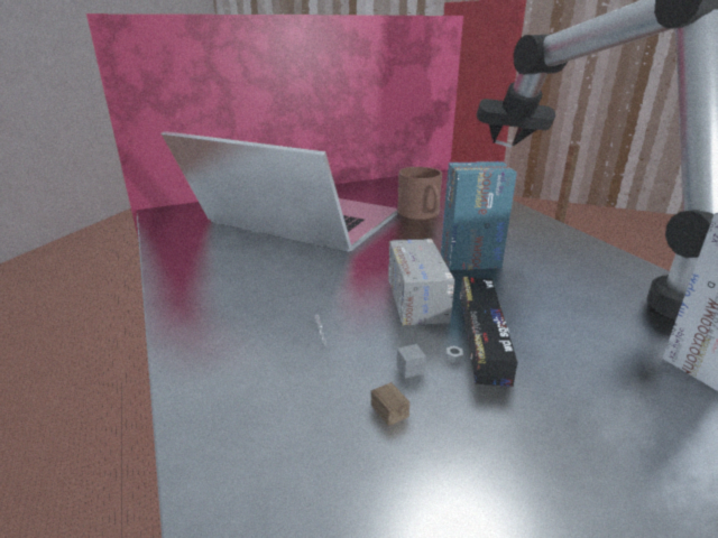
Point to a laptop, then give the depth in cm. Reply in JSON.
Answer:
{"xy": [274, 191], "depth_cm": 83.1}

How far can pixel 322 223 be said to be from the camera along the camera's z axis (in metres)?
0.841

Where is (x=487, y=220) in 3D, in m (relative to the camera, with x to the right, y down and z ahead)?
(0.206, -0.078, 0.771)

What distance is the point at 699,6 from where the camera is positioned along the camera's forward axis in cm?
57.4

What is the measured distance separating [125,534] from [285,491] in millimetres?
1278

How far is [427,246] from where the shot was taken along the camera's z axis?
73.1 centimetres

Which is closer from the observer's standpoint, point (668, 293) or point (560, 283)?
point (668, 293)

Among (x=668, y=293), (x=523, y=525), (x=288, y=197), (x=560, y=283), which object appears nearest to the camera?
(x=523, y=525)

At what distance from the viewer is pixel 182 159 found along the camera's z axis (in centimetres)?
88.1

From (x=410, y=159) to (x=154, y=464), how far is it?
1.298 meters

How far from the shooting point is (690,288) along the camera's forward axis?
0.547 metres

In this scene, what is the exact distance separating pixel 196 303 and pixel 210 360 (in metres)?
0.147

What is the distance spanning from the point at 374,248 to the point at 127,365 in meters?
1.634

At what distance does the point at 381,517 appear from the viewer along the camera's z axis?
0.406 metres

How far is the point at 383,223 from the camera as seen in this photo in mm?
979

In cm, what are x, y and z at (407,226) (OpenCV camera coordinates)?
(9.9, -8.6, 98.0)

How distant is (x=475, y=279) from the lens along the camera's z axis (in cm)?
70.3

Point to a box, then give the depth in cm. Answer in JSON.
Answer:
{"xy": [487, 333], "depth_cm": 58.2}

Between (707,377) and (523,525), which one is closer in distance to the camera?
(523,525)
